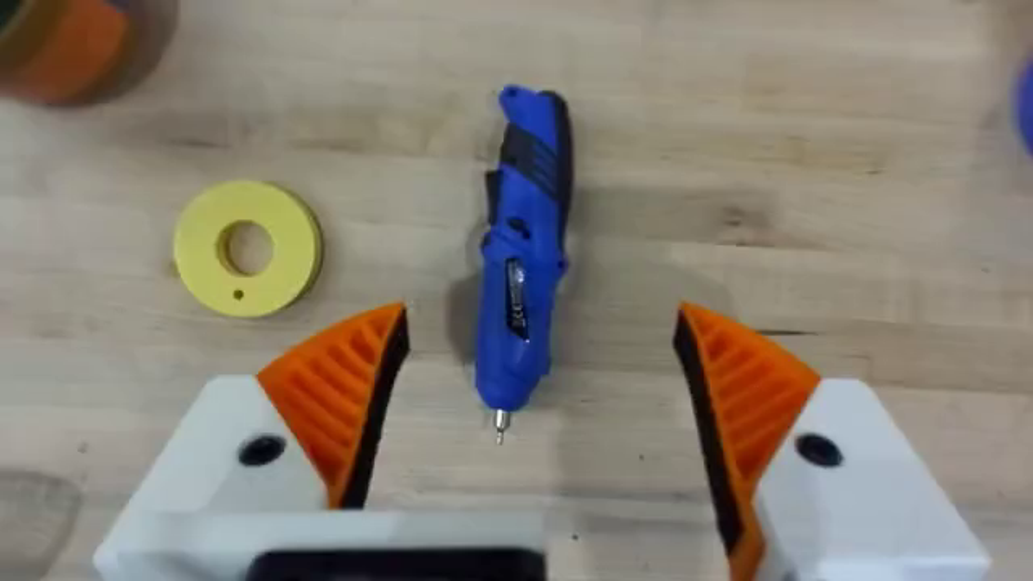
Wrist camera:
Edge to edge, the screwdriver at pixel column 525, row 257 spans 53 mm.
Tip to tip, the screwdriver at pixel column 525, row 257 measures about 200 mm.
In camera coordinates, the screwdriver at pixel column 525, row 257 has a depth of 362 mm.
